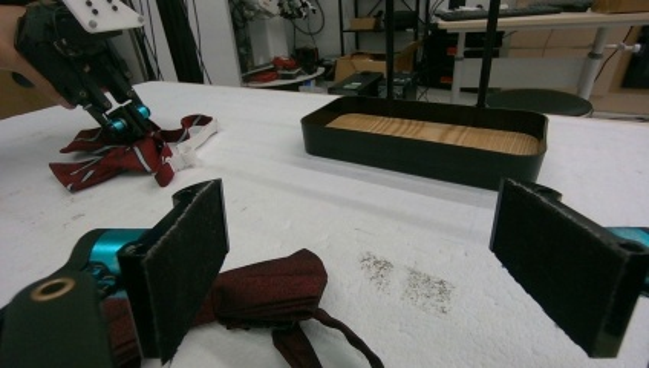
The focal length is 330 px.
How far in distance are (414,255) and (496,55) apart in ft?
6.88

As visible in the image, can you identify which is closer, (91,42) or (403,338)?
(403,338)

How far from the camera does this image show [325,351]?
0.14 m

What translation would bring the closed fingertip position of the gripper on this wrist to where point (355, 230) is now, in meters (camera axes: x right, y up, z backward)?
(0.011, -0.023, -0.098)

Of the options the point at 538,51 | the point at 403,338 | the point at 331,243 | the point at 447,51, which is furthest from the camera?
the point at 447,51

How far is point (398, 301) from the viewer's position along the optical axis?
161 mm

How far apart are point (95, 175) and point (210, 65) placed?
2.29 meters

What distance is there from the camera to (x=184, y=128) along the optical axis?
0.37 metres

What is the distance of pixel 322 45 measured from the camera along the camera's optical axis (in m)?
3.37

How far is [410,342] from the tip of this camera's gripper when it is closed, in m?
0.07

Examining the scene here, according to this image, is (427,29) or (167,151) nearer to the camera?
(167,151)

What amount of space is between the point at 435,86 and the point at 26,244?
2.90 metres

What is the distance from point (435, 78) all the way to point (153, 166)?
279.6 cm

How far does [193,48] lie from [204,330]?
1.46 metres

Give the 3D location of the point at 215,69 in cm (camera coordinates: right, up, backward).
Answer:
(-78.8, 81.5, -238.6)

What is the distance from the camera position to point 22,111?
1.56 m

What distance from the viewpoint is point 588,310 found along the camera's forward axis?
0.214 feet

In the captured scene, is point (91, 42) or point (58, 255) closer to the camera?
point (58, 255)

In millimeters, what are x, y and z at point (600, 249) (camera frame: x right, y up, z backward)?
(52, -12, -62)

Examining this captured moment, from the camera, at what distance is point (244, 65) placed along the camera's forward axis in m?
2.95

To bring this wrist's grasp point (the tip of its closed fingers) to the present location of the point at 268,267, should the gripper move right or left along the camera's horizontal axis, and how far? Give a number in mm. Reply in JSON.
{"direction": "left", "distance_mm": 37}

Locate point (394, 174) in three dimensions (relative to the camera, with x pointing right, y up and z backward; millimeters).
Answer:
(56, 7, -269)

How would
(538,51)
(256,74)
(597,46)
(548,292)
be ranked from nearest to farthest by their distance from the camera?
1. (548,292)
2. (597,46)
3. (538,51)
4. (256,74)

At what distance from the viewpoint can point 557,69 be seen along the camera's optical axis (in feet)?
5.15

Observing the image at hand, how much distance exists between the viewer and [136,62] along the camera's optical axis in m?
2.05

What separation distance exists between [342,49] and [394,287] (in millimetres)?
3366

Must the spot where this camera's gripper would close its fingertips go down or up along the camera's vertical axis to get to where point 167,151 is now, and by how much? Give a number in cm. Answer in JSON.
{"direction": "up", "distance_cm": 3.7}
